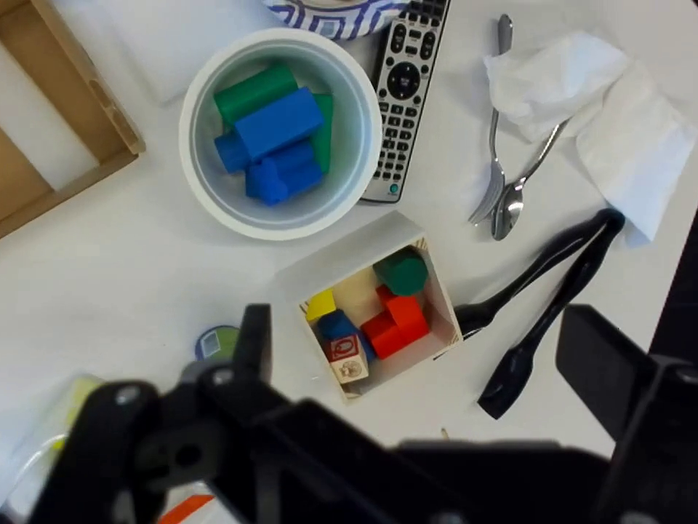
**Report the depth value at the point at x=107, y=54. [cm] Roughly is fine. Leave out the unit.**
38

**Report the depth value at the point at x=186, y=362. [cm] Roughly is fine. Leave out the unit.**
52

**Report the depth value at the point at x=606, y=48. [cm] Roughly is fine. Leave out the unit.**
49

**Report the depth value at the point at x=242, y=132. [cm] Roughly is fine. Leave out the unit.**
40

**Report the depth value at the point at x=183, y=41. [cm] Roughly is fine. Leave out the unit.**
40

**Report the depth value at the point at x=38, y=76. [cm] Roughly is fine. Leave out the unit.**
38

